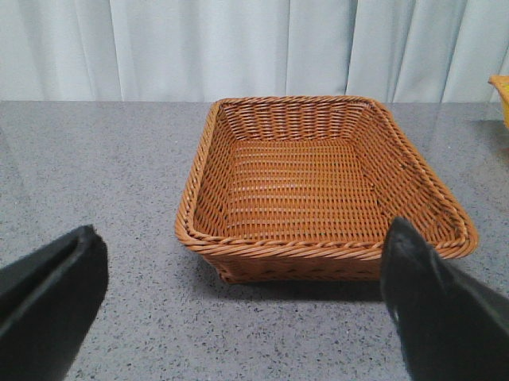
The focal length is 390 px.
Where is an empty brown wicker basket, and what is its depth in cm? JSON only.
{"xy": [318, 246], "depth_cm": 29.2}
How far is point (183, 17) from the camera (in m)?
0.685
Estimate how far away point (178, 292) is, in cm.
33.8
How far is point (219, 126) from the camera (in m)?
0.531
